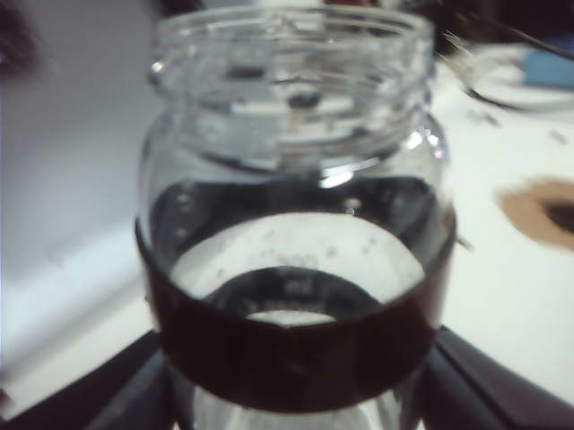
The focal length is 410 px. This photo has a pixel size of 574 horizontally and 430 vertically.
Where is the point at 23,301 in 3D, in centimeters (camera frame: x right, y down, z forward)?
(-17.4, 5.5, 26.3)

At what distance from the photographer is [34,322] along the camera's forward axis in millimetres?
253

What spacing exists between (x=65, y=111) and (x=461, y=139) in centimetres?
33.6

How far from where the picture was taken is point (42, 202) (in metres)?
0.255

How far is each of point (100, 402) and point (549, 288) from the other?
238 mm

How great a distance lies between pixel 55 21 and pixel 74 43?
0.59 inches

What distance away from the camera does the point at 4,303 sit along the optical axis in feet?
0.836

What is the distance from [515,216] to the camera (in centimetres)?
28.4

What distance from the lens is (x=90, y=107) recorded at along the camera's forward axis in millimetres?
256

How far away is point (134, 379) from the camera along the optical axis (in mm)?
68

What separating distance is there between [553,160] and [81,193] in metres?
0.364

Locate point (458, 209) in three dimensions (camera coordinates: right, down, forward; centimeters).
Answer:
(12.0, -0.5, 30.0)

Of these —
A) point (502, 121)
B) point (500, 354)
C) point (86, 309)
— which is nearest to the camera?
point (500, 354)

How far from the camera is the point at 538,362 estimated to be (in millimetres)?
192

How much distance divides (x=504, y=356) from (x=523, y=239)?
0.096 m

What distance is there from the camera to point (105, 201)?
11.28 inches

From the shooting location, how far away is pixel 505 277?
239 mm

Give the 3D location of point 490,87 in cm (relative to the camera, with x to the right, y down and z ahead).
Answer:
(23.9, -15.8, 50.1)

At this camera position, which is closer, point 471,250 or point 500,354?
point 500,354

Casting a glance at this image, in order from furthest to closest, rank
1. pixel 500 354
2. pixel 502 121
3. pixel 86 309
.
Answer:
pixel 502 121 > pixel 86 309 > pixel 500 354

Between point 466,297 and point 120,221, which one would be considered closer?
point 466,297

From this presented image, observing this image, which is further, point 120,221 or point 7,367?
point 120,221

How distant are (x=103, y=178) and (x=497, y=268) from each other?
0.261 metres
